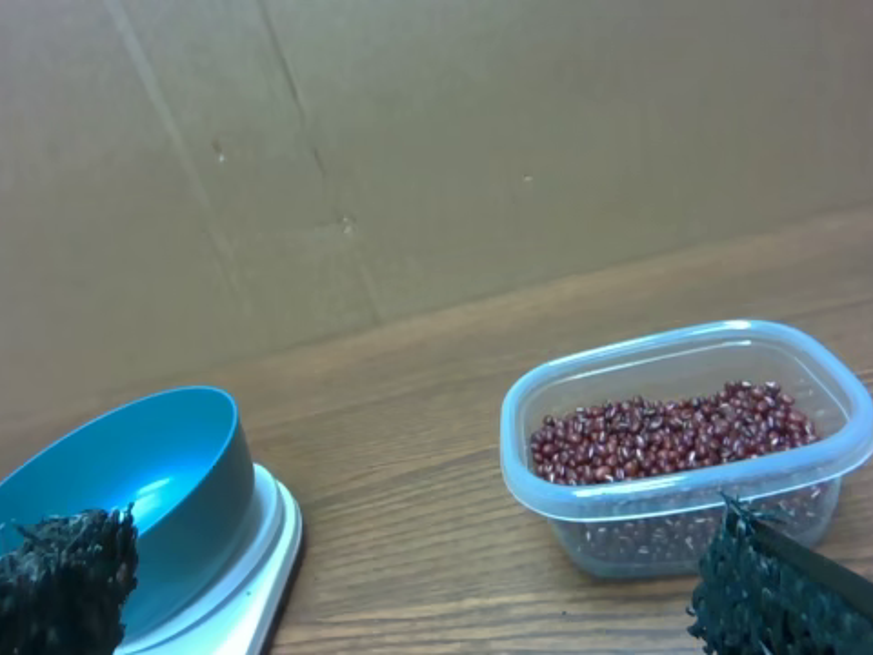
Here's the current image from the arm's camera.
<question>On which side of the white scale seen at <222, 621> does the gripper appear in the picture, right or left?</question>
<answer>right</answer>
<question>From the camera's view, is my hand to the left of the round blue bowl seen at <159, 457>? True or false?</question>
<answer>false</answer>
<question>The white scale seen at <222, 621> is the goal: which vertical direction on screen gets the round blue bowl seen at <159, 457> there?</question>
<answer>down</answer>
